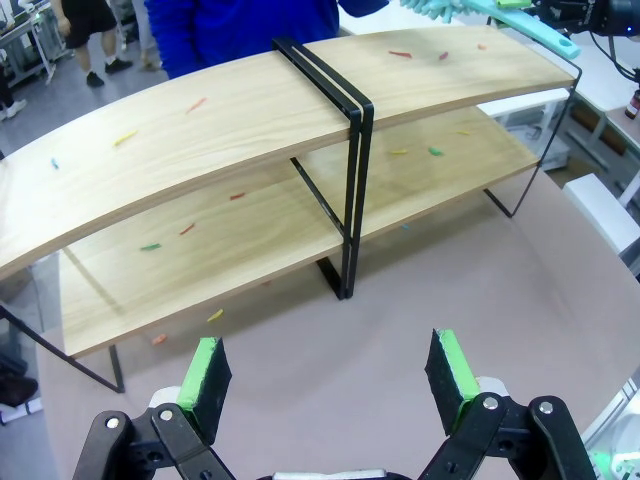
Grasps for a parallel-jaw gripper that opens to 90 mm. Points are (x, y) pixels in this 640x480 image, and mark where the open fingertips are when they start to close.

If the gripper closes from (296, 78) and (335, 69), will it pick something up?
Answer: Yes

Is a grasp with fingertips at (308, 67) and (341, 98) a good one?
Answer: No

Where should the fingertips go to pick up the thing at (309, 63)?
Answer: [[296, 84], [347, 75]]

